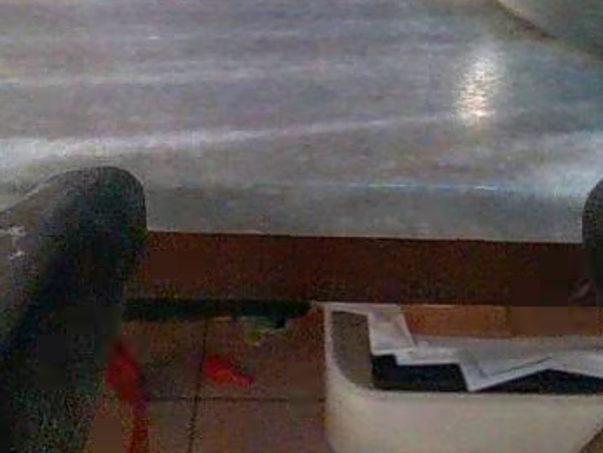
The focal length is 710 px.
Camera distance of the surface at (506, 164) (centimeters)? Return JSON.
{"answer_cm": 15.5}
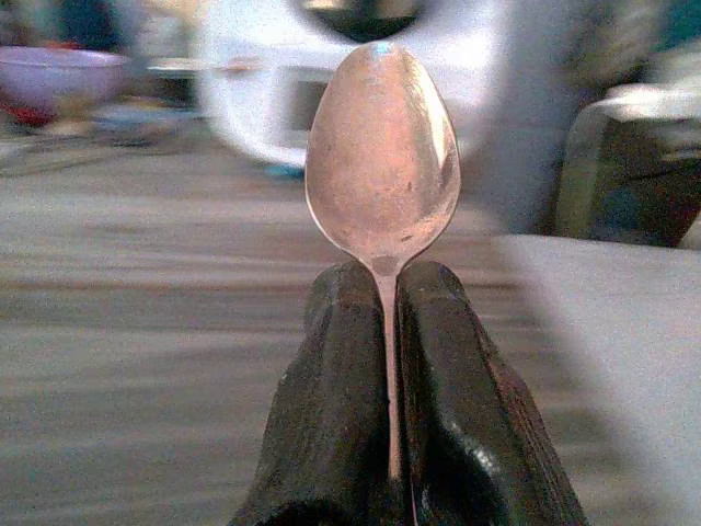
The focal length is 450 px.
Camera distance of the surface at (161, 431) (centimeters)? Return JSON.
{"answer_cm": 15.9}
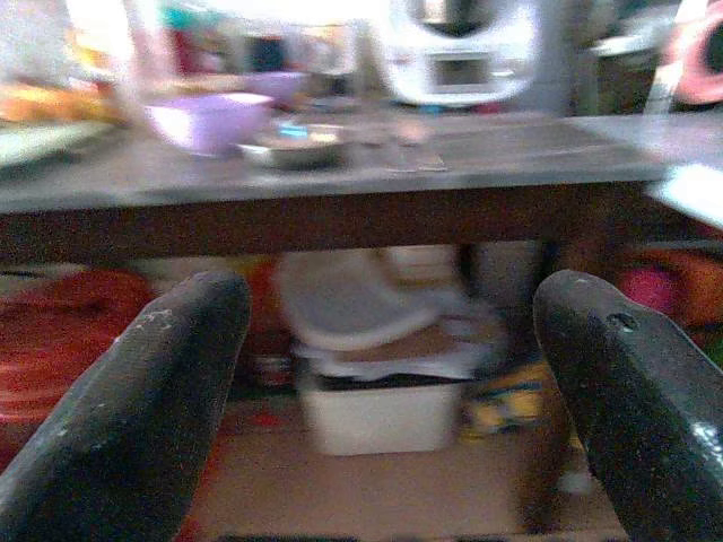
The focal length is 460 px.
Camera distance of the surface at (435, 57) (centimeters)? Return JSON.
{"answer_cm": 81.4}
